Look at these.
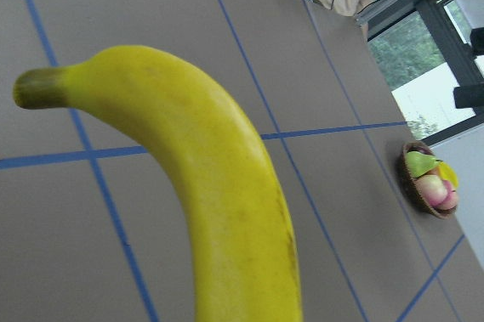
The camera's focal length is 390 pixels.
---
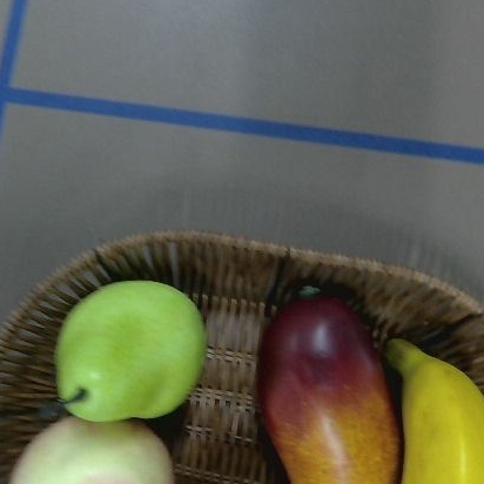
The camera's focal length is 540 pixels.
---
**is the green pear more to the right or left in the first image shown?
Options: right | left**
right

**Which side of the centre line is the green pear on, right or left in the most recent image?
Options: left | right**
left

